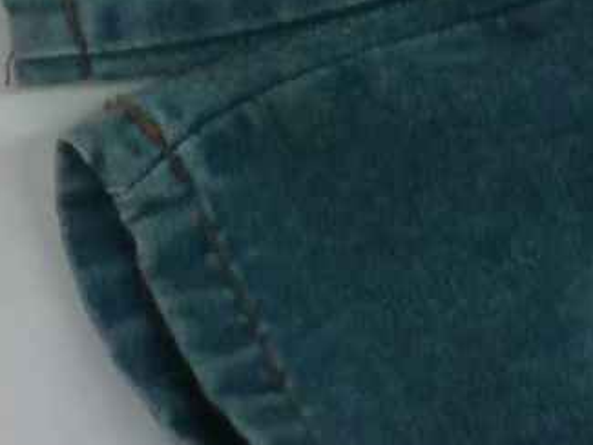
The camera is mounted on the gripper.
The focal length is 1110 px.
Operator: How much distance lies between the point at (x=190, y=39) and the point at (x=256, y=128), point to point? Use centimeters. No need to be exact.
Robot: approx. 3cm
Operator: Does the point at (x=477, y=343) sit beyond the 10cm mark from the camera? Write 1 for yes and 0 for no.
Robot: 1
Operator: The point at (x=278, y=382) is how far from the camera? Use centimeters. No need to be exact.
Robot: approx. 23cm
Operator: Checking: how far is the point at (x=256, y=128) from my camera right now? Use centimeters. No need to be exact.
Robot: approx. 23cm
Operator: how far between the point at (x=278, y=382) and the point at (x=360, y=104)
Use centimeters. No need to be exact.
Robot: approx. 6cm
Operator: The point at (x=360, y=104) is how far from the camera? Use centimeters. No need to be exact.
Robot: approx. 23cm
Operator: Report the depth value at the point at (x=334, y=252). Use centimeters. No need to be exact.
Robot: approx. 23cm
